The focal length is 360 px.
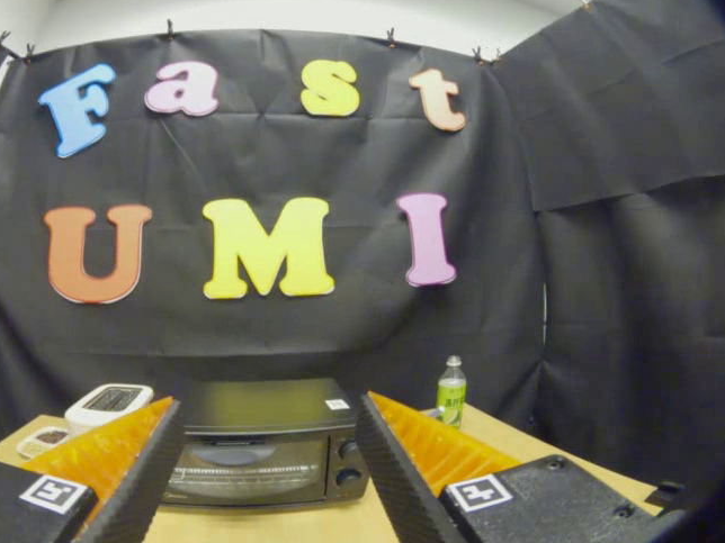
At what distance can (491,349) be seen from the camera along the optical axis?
107.1cm

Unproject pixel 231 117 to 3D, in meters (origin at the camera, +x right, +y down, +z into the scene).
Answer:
(-0.370, -0.536, 0.944)

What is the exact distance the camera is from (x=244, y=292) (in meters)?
0.92

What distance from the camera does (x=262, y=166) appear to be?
974 mm

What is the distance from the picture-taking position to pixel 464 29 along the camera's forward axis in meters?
1.27

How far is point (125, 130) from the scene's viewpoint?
0.83 metres

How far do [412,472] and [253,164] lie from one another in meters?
1.02

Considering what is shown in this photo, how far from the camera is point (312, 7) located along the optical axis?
42.25 inches

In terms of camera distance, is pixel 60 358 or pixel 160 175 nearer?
pixel 60 358

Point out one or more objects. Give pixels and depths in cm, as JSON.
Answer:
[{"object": "green bottle", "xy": [451, 389], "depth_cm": 71.1}, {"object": "black toaster oven", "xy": [266, 443], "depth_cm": 41.0}]

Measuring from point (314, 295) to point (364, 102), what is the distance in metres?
0.73

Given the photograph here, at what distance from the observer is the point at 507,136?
1.19 metres

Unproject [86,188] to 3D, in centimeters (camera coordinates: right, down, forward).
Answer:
(-75.9, -27.3, 77.3)

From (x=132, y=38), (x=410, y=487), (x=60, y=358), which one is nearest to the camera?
(x=410, y=487)

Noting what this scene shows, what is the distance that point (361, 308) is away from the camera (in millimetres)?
992

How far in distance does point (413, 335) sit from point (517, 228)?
537 mm

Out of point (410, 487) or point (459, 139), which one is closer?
point (410, 487)

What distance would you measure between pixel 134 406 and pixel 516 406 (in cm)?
113.2
